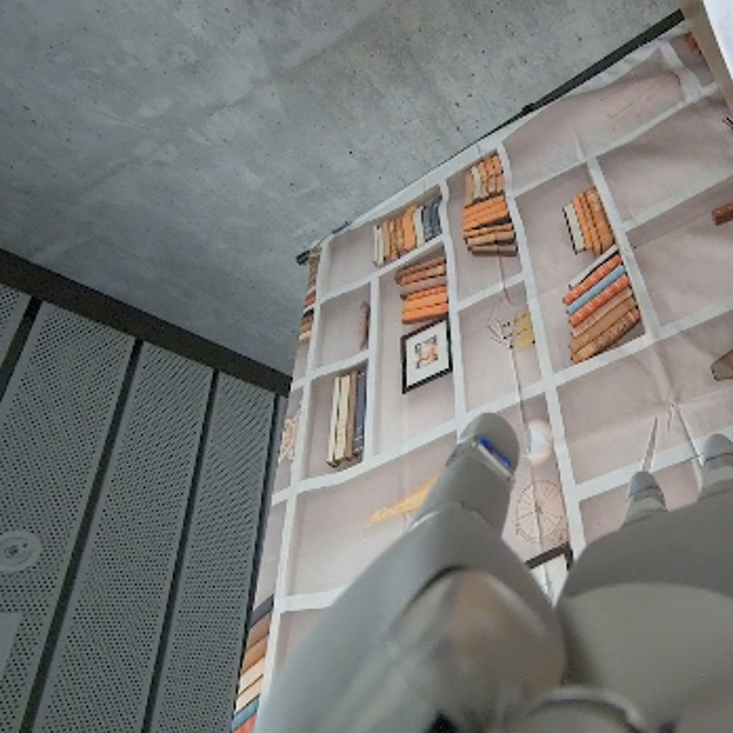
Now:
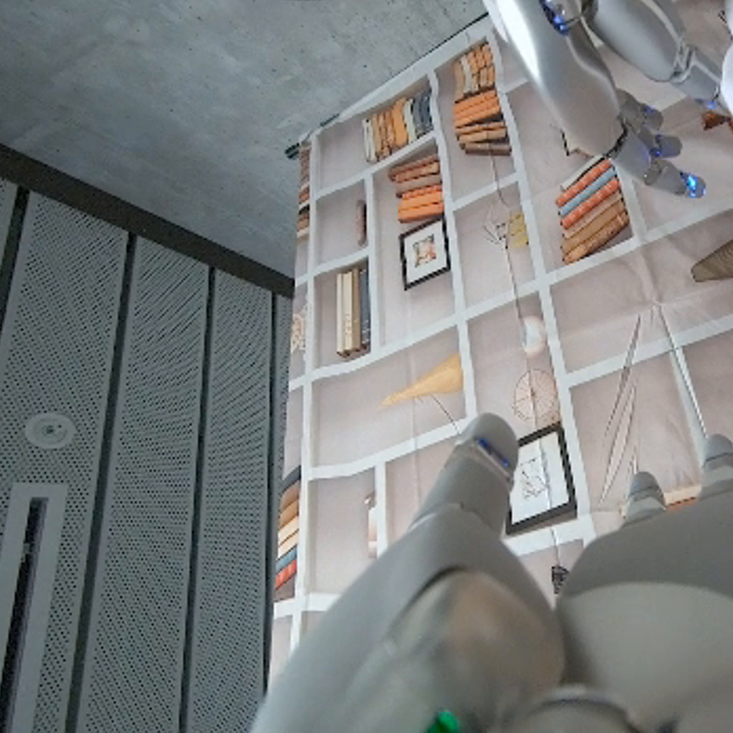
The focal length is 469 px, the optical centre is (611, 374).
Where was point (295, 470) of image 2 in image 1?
[268, 600]
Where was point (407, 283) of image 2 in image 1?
[406, 386]
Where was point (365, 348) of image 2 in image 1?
[357, 457]
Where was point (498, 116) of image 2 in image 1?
[506, 219]
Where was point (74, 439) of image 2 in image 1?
[39, 560]
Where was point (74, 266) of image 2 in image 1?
[74, 373]
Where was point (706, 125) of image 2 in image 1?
[717, 221]
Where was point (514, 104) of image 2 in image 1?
[523, 207]
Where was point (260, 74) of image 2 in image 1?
[279, 188]
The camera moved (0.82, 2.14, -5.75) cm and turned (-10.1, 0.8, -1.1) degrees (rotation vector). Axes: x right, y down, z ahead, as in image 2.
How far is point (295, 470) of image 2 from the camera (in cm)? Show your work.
Match in image 1: (268, 600)
Lens distortion: small, but non-square pixels can throw off triangulation
Estimated depth: about 75.0 cm
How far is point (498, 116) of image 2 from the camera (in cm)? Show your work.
Match in image 1: (506, 219)
Lens distortion: small, but non-square pixels can throw off triangulation
Estimated depth: about 82.3 cm
